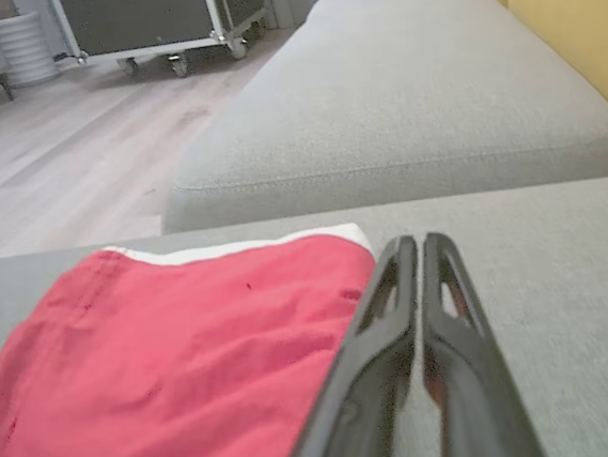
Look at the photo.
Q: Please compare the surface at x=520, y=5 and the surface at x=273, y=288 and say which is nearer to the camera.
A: The surface at x=273, y=288
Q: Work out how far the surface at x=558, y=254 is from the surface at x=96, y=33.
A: 2.746 m
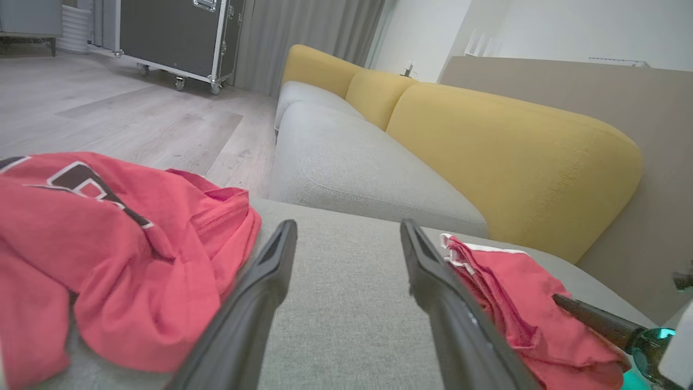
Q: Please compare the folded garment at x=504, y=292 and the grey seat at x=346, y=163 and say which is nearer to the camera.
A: The folded garment
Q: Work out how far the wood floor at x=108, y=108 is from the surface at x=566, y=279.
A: 1.977 m
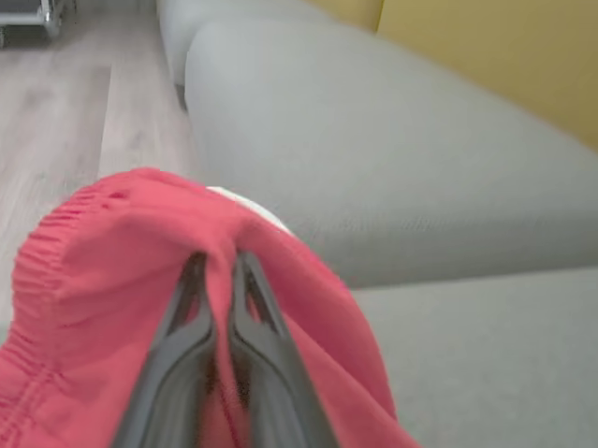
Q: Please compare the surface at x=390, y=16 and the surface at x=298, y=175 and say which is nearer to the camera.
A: The surface at x=298, y=175
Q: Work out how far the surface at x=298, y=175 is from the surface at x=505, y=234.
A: 0.253 m
